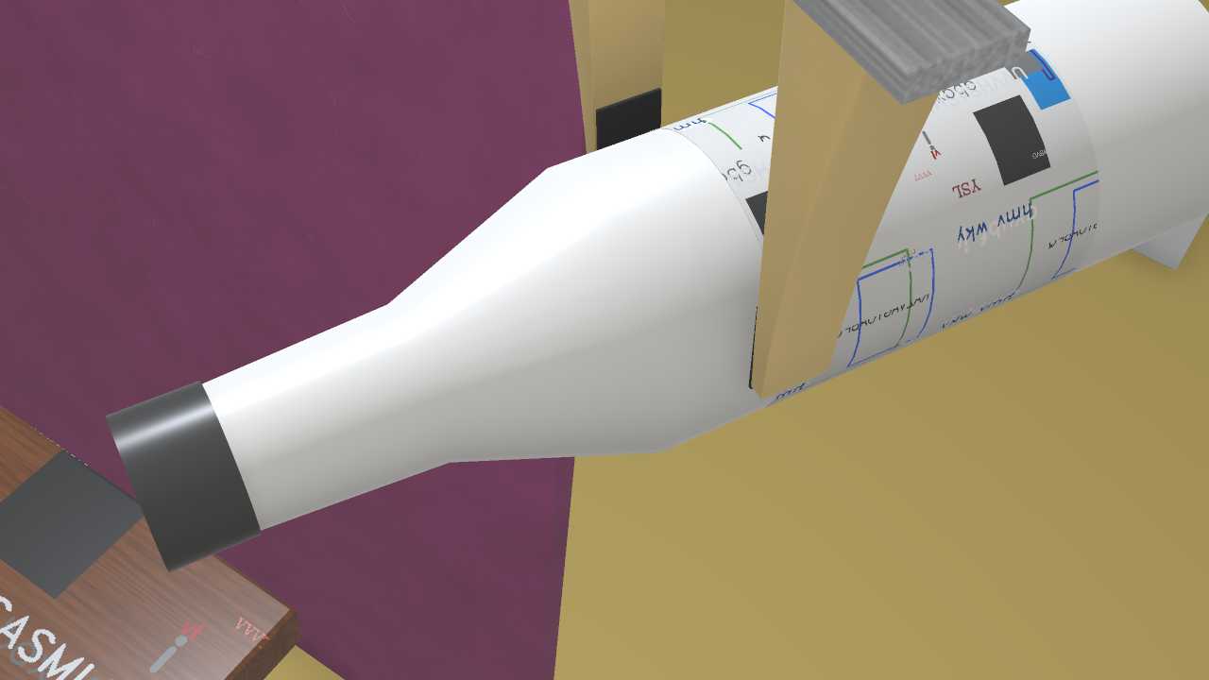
Of point (x=735, y=422) and point (x=938, y=175), the shallower in depth is point (x=938, y=175).
Comparing the bottle @ (x=670, y=283) with point (x=778, y=413), the object at greater depth is point (x=778, y=413).
The 3D distance between point (x=699, y=466) and the bottle @ (x=670, y=283) comes to 1.24 metres.
